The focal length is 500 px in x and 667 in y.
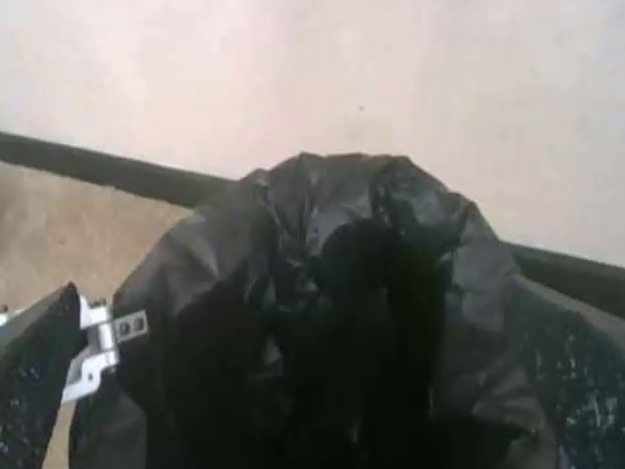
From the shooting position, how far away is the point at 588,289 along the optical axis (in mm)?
565

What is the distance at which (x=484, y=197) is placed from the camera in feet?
1.940

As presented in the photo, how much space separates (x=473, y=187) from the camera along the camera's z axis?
592mm

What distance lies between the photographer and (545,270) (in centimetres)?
57.7

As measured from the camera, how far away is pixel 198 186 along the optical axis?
75.7cm
